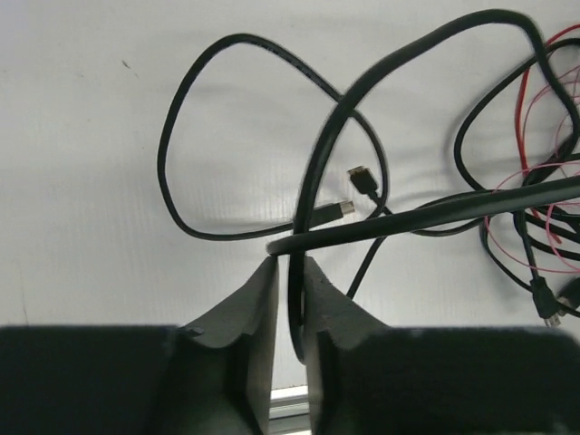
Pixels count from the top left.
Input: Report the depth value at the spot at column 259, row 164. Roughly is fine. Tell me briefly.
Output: It's roughly 12 inches from the lens.
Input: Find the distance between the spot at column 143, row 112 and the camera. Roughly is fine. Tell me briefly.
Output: The depth is 11 inches.
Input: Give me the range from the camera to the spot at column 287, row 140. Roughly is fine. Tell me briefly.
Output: Somewhere near 12 inches.
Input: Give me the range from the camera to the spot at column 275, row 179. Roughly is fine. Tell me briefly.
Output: That's 12 inches.
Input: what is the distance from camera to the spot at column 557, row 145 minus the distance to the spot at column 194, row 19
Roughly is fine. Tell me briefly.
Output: Around 2 inches deeper.
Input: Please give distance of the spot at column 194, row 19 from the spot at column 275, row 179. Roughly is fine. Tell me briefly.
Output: It comes to 6 inches.
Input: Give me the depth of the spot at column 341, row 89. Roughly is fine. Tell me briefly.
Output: I'd estimate 12 inches.
